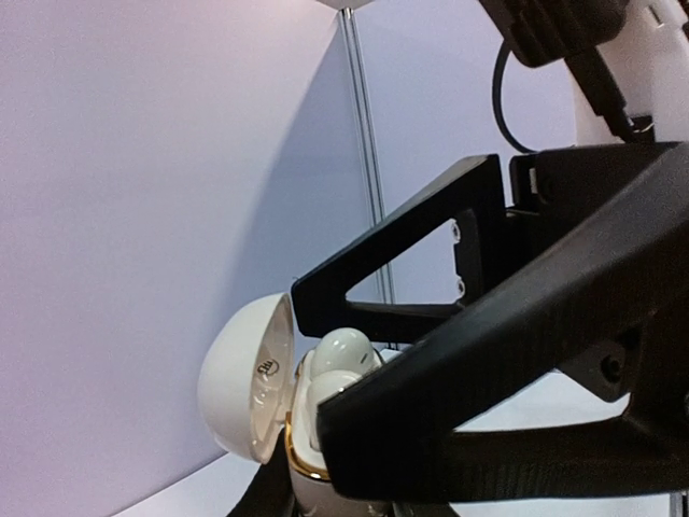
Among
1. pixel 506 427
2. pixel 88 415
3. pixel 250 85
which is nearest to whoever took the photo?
pixel 88 415

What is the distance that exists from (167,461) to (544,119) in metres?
0.951

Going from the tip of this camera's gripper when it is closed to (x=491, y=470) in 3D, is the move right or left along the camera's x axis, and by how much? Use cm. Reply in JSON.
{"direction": "right", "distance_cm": 2.2}

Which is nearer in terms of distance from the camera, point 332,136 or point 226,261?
point 226,261

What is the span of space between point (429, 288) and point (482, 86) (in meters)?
0.501

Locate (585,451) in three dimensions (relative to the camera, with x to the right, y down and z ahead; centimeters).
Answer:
(4.2, 3.4, 4.7)

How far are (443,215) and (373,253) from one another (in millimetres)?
23

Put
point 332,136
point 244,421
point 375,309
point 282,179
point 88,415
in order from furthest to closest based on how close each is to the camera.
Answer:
point 332,136 > point 282,179 > point 88,415 > point 375,309 > point 244,421

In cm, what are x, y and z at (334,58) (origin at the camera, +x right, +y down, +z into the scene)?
(-1.8, -48.1, 81.8)

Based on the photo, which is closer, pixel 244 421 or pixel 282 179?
pixel 244 421

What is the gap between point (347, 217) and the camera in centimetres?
86.2

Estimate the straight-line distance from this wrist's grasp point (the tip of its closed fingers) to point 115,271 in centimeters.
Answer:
48.7

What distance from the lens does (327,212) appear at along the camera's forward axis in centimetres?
81.0

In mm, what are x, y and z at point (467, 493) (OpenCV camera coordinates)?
(19, 37, 45)

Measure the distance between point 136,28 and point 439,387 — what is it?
2.120ft

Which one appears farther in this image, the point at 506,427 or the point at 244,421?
the point at 506,427

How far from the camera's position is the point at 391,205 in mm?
919

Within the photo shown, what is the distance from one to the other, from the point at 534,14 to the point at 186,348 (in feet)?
1.958

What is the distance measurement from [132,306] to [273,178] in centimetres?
35.4

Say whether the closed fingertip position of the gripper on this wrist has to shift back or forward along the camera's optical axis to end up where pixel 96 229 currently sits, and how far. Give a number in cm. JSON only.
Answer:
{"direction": "forward", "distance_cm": 34.1}

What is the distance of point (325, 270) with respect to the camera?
97 mm

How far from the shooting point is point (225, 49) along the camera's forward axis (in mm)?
580

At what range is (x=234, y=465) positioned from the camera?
1.783ft

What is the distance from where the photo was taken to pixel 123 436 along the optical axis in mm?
444

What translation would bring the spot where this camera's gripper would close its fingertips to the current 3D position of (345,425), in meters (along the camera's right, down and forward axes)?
(0.000, -0.030, -0.049)

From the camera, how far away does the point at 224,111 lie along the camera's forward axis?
1.939 feet

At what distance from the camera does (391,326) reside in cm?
10.6
